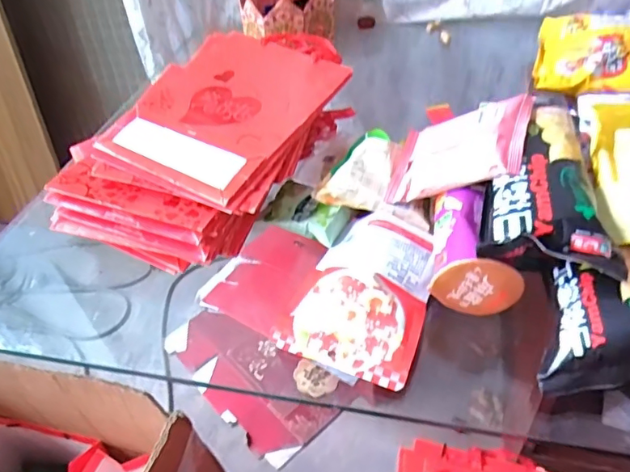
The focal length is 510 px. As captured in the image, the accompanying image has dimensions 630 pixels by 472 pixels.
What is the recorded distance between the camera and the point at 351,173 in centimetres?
54.5

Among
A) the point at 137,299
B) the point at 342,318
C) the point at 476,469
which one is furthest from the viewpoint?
the point at 137,299

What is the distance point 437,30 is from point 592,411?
673 millimetres

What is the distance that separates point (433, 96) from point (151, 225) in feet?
2.397

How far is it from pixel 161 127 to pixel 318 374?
57.3 centimetres

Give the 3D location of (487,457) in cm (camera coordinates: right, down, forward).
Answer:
(20.9, 26.9, 62.2)

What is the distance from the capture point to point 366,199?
534mm

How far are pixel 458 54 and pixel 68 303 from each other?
40.22 inches

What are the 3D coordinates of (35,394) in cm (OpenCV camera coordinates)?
(-31.4, 17.7, 56.8)

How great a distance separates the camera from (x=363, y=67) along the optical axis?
1.043 metres

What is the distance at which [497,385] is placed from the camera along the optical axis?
2.951 ft

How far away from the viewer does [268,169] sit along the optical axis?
0.539 m

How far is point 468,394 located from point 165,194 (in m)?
0.646

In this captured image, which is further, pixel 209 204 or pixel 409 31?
pixel 409 31

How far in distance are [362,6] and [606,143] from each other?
0.649 m

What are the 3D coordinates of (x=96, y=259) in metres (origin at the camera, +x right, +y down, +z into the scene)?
(-0.521, 0.055, 1.210)

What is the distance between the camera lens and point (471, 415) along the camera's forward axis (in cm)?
88.6

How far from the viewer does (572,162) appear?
0.448 meters

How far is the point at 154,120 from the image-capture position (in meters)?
0.580

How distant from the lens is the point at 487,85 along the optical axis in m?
1.012

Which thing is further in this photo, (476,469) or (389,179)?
(476,469)

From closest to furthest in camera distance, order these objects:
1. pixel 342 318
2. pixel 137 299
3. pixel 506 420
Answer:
pixel 342 318 < pixel 506 420 < pixel 137 299

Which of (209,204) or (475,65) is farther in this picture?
(475,65)
